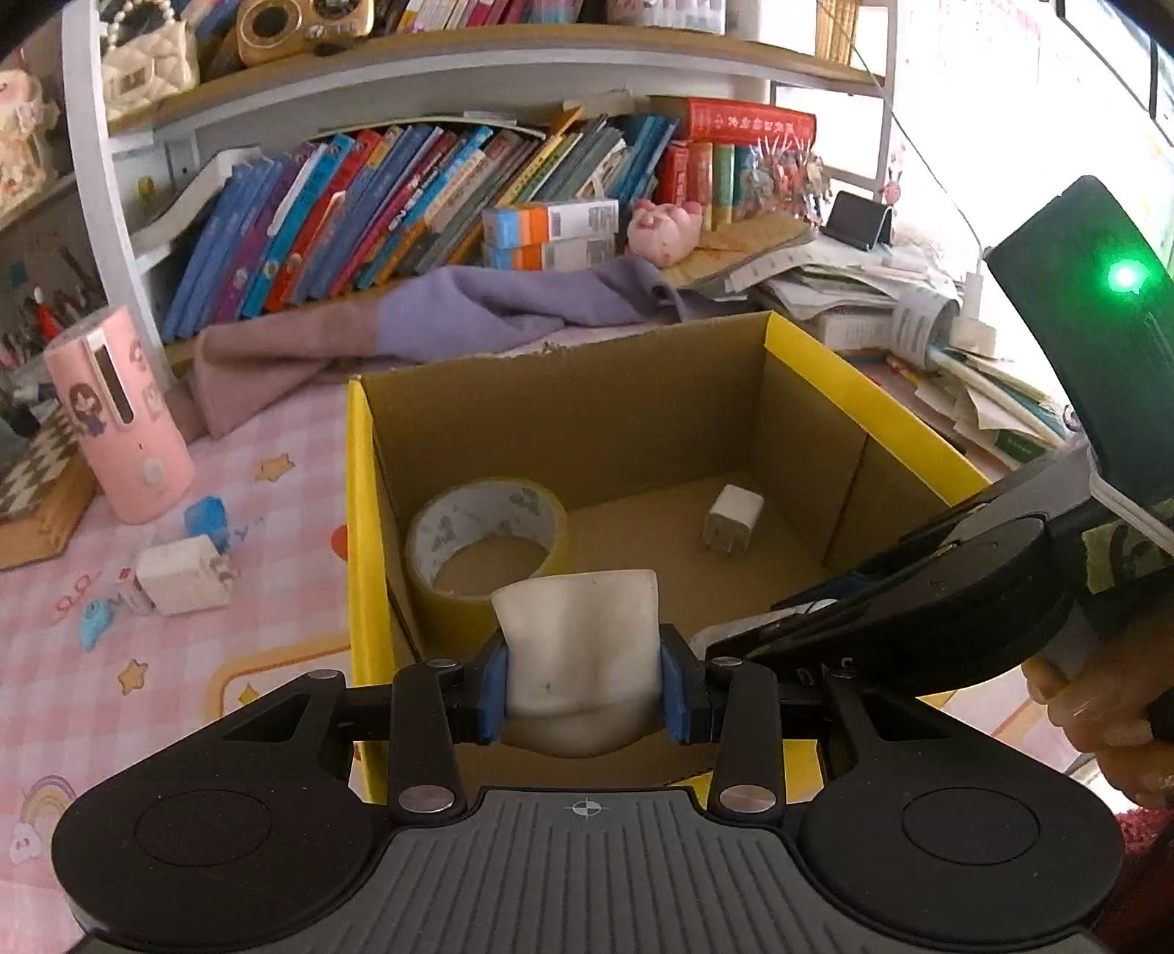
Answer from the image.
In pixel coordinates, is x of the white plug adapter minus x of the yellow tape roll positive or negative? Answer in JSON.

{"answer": "positive"}

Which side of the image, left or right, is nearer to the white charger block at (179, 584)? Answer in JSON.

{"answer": "left"}

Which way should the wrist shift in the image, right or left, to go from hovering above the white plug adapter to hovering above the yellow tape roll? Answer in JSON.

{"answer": "left"}

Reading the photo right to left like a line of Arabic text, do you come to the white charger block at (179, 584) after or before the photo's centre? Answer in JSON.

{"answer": "after"}

